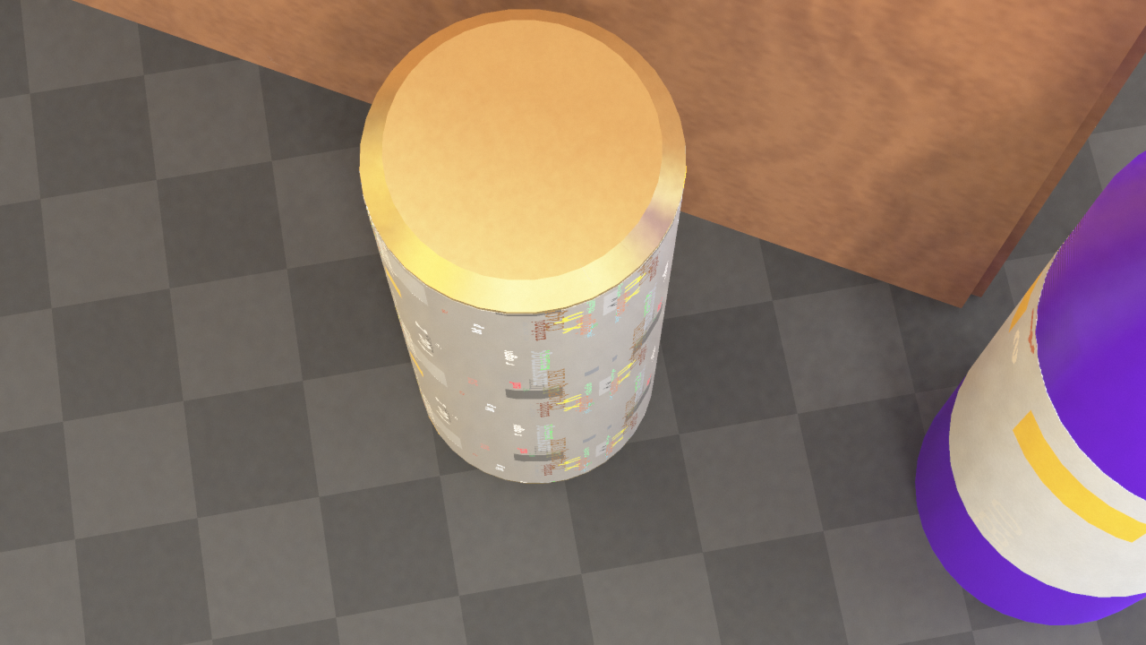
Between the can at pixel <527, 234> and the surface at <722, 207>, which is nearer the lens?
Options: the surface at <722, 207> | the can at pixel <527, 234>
the can at pixel <527, 234>
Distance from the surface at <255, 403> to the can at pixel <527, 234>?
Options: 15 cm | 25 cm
15 cm
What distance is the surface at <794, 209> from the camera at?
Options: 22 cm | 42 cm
42 cm
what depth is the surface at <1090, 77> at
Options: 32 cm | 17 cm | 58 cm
32 cm
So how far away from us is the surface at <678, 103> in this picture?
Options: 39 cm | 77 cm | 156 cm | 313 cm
39 cm
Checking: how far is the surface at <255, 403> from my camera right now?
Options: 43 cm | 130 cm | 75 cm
43 cm
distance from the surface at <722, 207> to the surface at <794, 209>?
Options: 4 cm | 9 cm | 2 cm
2 cm
